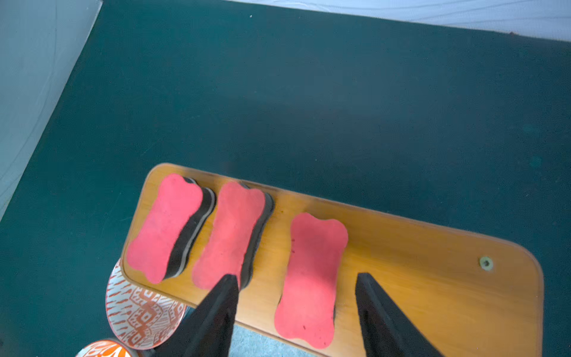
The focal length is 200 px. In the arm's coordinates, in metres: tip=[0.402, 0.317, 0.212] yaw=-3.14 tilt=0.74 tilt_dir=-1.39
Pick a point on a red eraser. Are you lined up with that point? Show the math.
Red eraser: at (304, 313)
Spot straight below the gripper: (304, 276)
Error right in the image ~ -0.001 m
Error up in the image ~ -0.019 m
Image right, in the arm's axes = (cos(yaw), sin(yaw)) = (cos(-3.14), sin(-3.14)) = (-1.000, -0.002)
Image up, in the arm's axes = (-sin(yaw), cos(yaw)) = (0.002, -1.000)
Move = error right * image right + error up * image up = -0.001 * (-1.000, -0.002) + (-0.019) * (0.002, -1.000) = (0.001, 0.019) m
Target = tip + move = (0.402, 0.317) + (0.001, 0.019) = (0.403, 0.336) m
Length of the move = sqrt(0.001**2 + 0.019**2) = 0.019 m
Lined up (within 0.02 m)? 0.019 < 0.02, so yes
